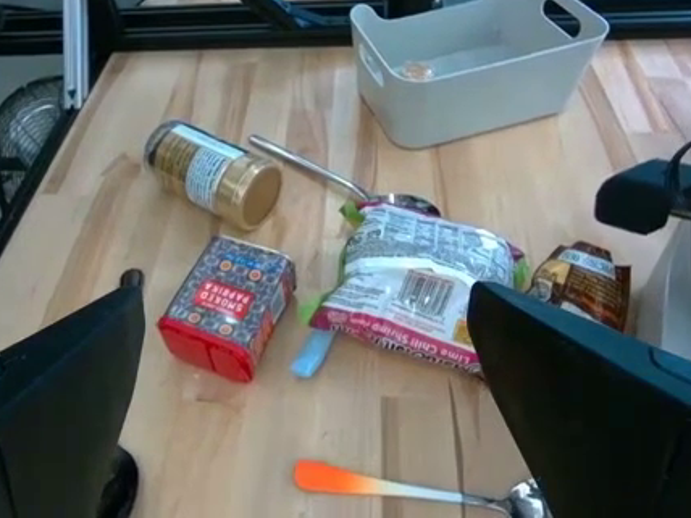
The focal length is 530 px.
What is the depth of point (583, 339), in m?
0.081
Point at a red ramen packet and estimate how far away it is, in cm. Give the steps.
Position in the image: (418, 257)
Edges: (398, 350), (437, 218)
Apparent size = sqrt((437 - 398)^2 + (350 - 218)^2) = 138 px
True size: about 9.3 cm
Distance from the camera = focal length * true size / apparent size = 530 * 9.3 / 138 = 35.7 cm
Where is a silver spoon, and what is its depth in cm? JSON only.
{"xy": [322, 478], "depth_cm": 30.7}
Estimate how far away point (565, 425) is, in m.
0.082
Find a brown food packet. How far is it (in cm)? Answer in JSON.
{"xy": [580, 283], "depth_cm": 34.5}
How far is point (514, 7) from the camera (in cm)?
53.3
